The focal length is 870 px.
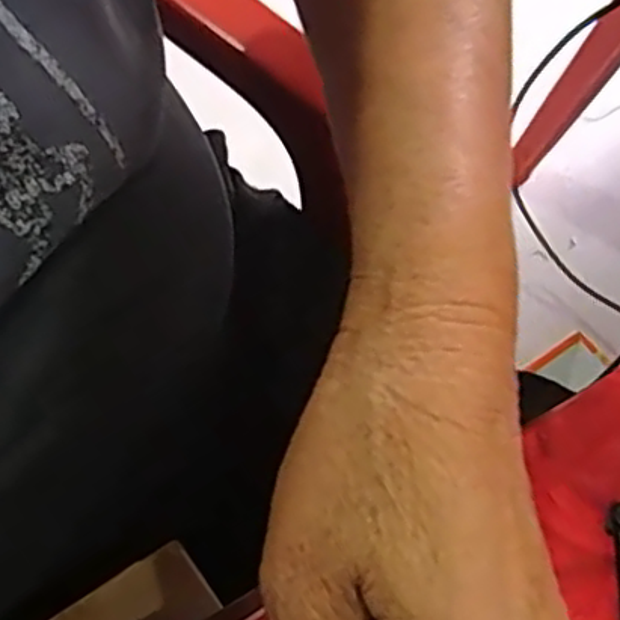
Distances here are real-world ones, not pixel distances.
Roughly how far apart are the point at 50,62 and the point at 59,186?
3.1 cm

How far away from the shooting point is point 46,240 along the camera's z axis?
23.1 centimetres

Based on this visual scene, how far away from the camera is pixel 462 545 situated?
191 millimetres

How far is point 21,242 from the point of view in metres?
0.226

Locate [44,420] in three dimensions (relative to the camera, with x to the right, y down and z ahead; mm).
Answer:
(-77, 32, 249)

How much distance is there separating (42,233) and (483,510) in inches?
5.21

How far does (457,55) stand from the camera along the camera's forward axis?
0.778 feet

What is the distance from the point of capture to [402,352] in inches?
8.03

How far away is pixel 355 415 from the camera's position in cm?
20.1

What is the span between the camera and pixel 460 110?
0.757ft

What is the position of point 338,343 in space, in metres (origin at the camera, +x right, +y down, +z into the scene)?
(0.007, 0.009, 0.214)

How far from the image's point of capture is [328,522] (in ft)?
0.640

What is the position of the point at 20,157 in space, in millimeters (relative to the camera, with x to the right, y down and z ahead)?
(-73, -38, 222)

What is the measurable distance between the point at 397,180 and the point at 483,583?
0.099m

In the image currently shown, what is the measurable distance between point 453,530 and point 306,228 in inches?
10.61

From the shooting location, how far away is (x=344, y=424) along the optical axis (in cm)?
20.1
